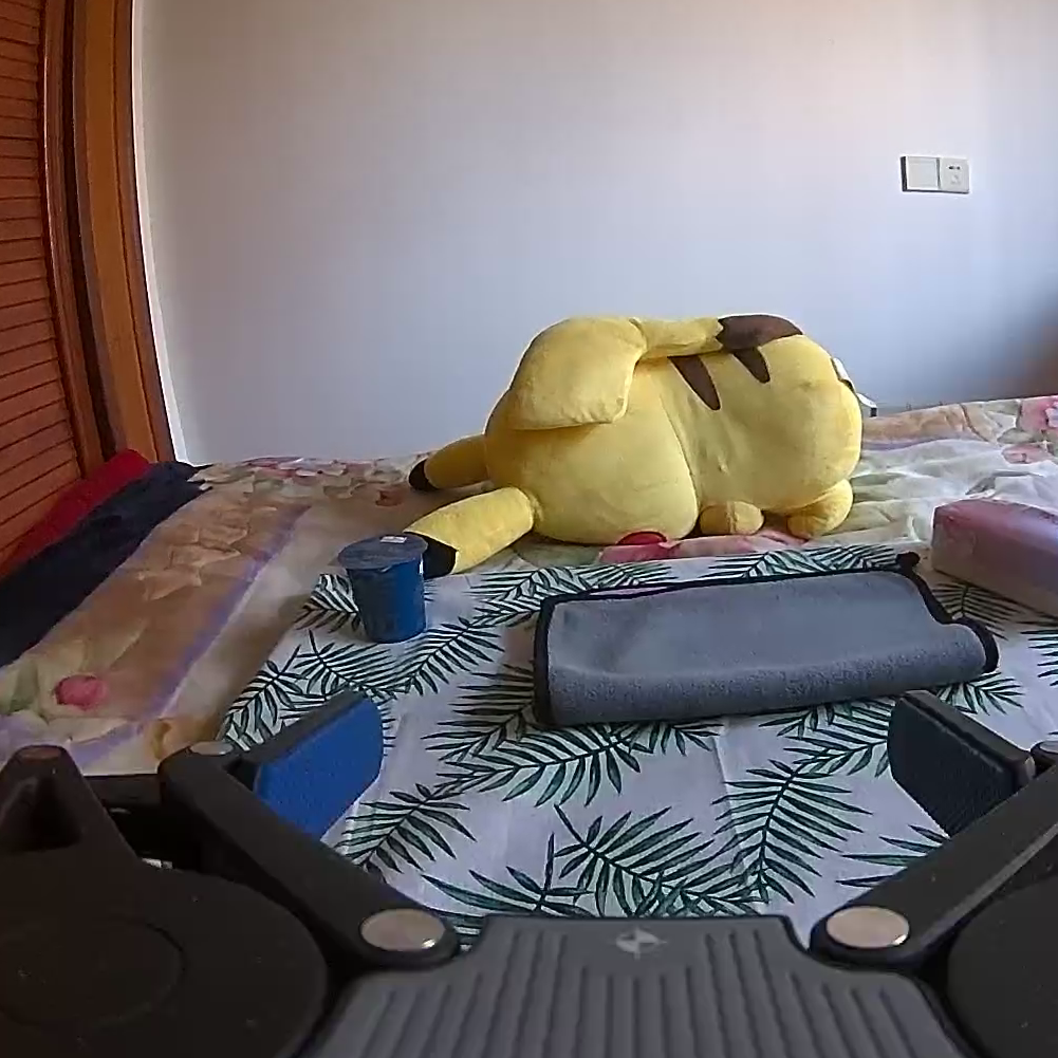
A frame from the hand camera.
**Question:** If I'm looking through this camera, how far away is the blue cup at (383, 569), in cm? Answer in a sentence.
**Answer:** The camera is separated from the blue cup at (383, 569) by 53.4 centimeters.

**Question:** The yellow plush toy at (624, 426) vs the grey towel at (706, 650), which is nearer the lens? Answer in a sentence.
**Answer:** Out of the yellow plush toy at (624, 426) and the grey towel at (706, 650), closest to the camera is the grey towel.

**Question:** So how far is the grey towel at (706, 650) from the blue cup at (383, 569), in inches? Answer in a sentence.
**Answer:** The vector from the grey towel at (706, 650) to the blue cup at (383, 569) has a length of 9.1 inches.

